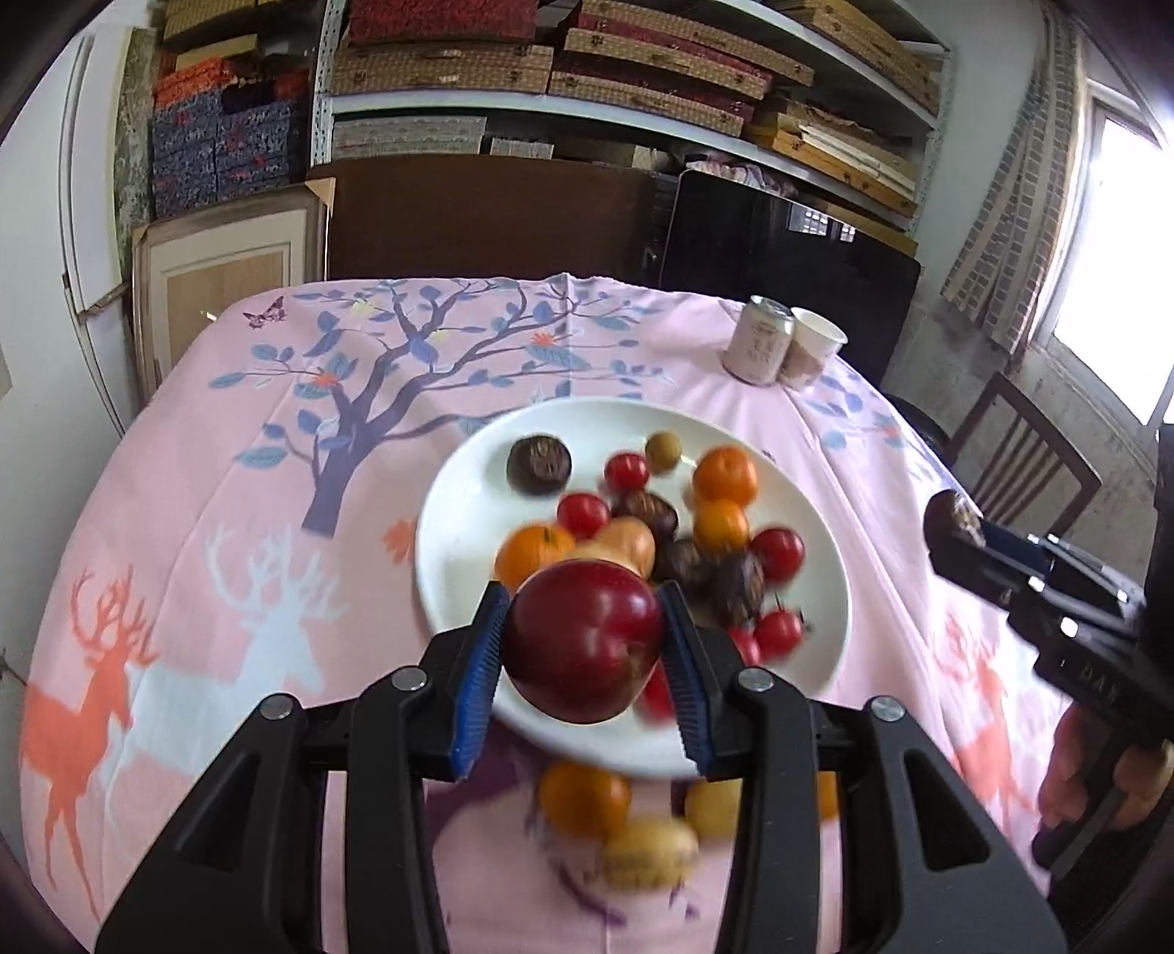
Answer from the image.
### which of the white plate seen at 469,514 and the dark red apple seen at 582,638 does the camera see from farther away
That's the white plate.

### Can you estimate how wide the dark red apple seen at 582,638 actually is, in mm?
Roughly 36 millimetres.

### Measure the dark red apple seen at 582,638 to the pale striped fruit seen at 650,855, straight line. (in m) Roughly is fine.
About 0.12 metres, straight-line.

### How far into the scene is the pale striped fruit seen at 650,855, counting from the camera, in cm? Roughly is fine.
About 13 centimetres.

